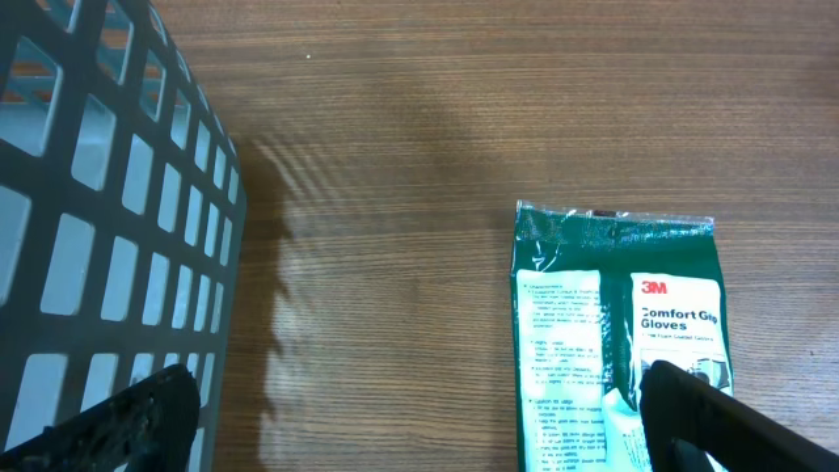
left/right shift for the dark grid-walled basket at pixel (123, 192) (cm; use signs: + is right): -10
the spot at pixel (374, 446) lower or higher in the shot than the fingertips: lower
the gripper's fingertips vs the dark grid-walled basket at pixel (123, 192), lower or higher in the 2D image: lower
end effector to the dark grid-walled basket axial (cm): 7
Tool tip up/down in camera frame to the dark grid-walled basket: up
